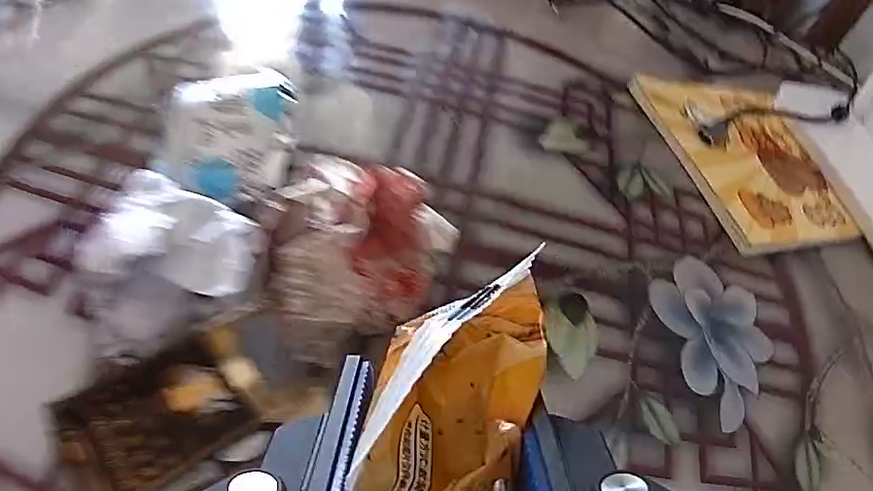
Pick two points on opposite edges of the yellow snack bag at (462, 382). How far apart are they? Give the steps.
Actual span: about 2.6 cm
Endpoints: (384, 366), (536, 399)
Span in pixels = sqrt((536 - 384)^2 + (399 - 366)^2) = 156 px
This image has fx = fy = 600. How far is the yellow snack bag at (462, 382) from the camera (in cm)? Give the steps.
Distance = focal length * actual span / span in pixels = 600 * 2.6 / 156 = 10.0 cm
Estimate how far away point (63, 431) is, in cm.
16.4
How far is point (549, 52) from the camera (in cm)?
40.6
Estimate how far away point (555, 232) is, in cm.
28.9
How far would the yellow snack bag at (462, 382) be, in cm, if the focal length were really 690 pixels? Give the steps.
Distance = focal length * actual span / span in pixels = 690 * 2.6 / 156 = 11.5 cm
